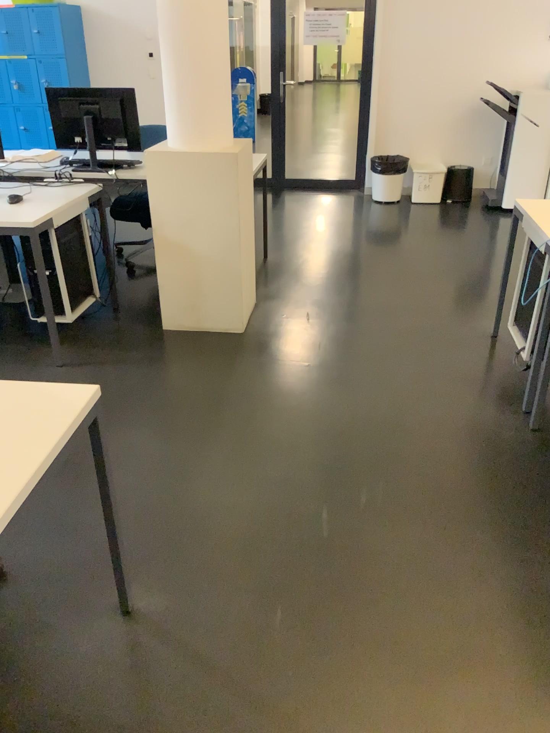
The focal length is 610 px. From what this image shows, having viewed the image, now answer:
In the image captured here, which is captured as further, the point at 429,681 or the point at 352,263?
the point at 352,263

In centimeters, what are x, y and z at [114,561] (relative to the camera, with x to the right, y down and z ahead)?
(-44, 56, 168)

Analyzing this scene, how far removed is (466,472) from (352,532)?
56 cm

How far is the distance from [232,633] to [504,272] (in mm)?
2311

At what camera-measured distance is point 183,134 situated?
9.77 ft

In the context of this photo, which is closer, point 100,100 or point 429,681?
point 429,681

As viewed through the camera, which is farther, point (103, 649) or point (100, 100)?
point (100, 100)

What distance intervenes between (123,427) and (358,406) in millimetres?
1019

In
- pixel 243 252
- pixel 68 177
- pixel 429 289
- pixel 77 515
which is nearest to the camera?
pixel 77 515

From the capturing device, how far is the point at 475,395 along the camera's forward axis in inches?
109

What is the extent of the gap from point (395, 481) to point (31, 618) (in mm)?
1275

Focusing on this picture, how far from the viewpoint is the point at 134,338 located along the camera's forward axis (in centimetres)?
338

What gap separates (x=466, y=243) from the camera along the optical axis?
196 inches

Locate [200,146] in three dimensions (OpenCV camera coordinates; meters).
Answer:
(-0.36, -1.05, 3.01)

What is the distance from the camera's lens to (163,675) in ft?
5.11

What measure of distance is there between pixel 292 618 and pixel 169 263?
207 centimetres

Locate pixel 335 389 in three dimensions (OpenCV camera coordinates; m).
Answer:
(0.29, 0.14, 2.85)

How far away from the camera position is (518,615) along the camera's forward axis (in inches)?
67.8

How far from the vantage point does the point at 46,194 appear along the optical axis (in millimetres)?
3250

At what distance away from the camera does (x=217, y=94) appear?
9.72 feet

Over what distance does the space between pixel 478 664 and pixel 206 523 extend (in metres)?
0.92

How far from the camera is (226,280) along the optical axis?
333 cm

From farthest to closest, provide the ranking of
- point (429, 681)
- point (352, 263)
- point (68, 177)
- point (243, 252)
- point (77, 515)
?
point (352, 263)
point (68, 177)
point (243, 252)
point (77, 515)
point (429, 681)
